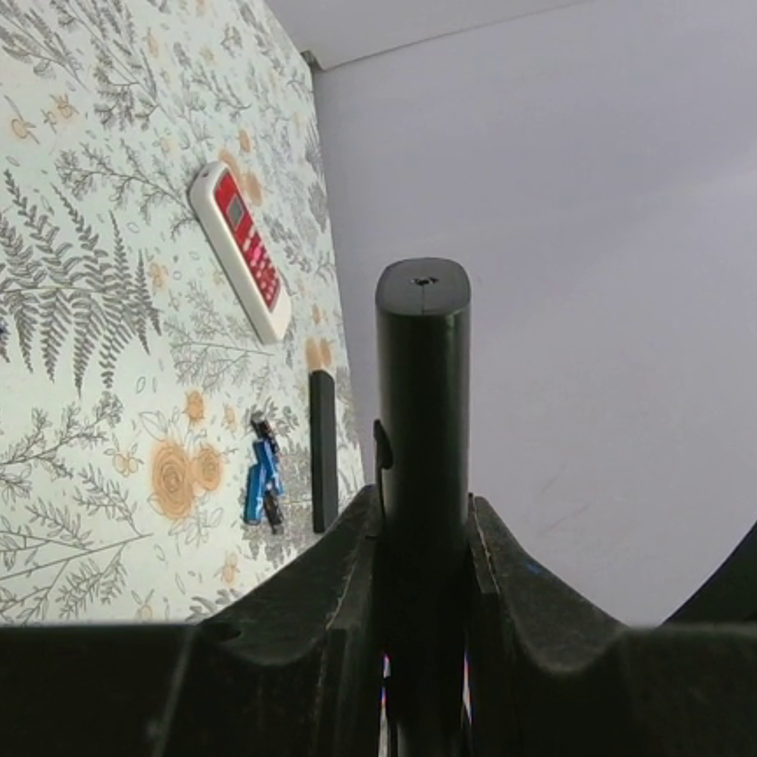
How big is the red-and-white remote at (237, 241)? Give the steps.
Physical size ≈ 13.3 cm
Endpoints: (201, 169), (284, 334)
Size in the image = √((284 - 201)² + (334 - 169)²) = 185 px
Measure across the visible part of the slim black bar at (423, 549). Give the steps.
Physical size ≈ 1.3 cm
Endpoints: (383, 549), (467, 549)
Size in the image = 467 - 383 = 84 px
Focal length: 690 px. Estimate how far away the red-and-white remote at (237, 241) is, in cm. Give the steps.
Distance = focal length · physical size / size in the image = 690 · 13.3 / 185 = 49.6 cm
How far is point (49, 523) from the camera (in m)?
0.289
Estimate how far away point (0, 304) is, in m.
0.281
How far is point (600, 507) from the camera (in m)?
0.751
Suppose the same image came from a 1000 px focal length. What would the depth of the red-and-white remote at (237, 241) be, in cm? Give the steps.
Distance = focal length · physical size / size in the image = 1000 · 13.3 / 185 = 71.9 cm
